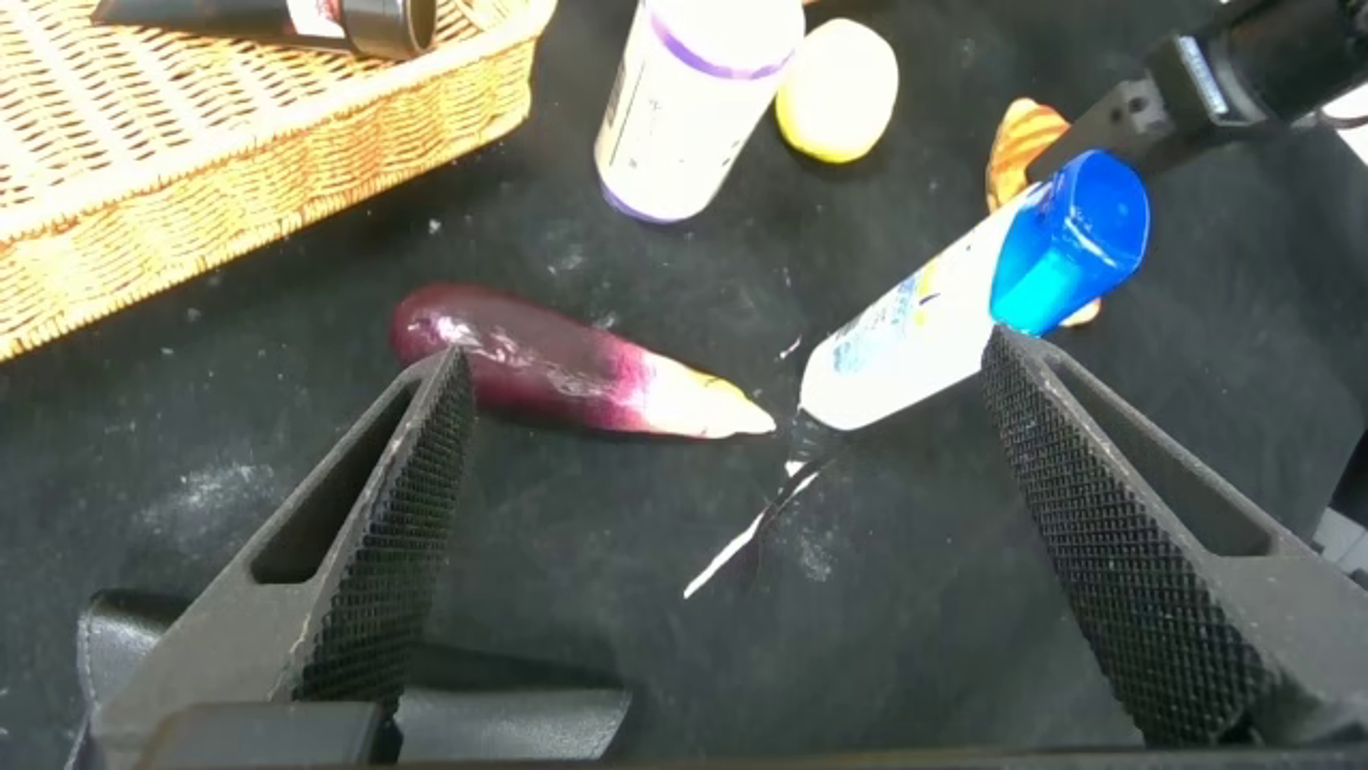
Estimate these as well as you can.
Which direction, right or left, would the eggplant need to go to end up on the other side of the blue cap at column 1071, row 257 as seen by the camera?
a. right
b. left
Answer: a
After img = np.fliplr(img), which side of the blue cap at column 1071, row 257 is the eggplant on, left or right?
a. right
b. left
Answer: a
